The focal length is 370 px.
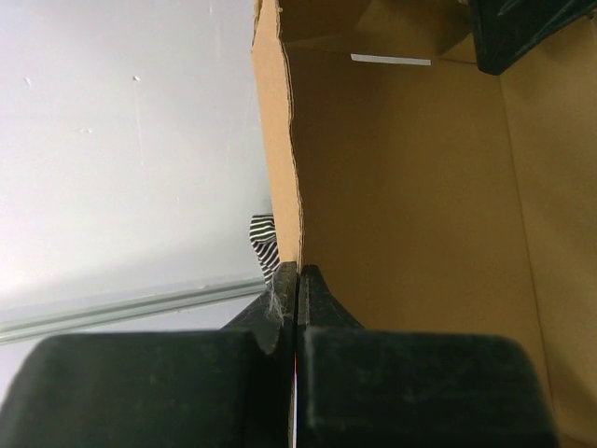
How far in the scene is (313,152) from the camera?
199 mm

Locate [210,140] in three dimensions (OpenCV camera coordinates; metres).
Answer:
(-0.120, -0.115, 0.491)

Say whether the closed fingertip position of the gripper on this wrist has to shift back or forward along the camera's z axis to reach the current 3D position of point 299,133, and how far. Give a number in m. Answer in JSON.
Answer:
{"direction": "forward", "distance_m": 0.046}

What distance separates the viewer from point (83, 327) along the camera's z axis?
2.236 feet

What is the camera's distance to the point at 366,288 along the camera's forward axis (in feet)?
0.682

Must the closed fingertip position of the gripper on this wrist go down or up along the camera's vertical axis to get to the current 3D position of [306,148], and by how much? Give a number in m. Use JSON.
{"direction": "up", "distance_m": 0.058}

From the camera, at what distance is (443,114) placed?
230mm

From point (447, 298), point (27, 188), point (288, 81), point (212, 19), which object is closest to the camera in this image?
point (288, 81)

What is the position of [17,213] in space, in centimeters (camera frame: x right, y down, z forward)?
(-37.3, -1.7, 47.8)

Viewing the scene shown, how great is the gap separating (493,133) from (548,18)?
0.099m

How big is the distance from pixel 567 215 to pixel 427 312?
0.347ft

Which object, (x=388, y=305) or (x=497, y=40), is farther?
(x=388, y=305)

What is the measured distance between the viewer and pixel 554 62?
213mm

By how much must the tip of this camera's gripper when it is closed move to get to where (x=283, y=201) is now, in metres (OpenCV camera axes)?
(-0.005, -0.028, 0.008)

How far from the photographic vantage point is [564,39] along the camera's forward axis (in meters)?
0.205

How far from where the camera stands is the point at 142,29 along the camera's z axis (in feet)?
1.183

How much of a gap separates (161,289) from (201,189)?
11.14 inches

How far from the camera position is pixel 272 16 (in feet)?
0.450

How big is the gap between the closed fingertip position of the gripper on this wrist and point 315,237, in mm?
49

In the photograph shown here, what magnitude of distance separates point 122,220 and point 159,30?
0.293 meters

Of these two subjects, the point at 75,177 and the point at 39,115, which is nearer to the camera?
the point at 39,115

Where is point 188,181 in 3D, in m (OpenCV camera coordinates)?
(-0.161, -0.065, 0.534)

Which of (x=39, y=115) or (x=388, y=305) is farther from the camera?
(x=39, y=115)

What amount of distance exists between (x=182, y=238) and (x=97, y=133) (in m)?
0.242

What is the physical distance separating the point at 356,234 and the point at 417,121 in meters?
0.081

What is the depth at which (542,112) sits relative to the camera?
8.88 inches

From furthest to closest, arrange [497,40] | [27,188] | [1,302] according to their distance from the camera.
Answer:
[1,302]
[27,188]
[497,40]
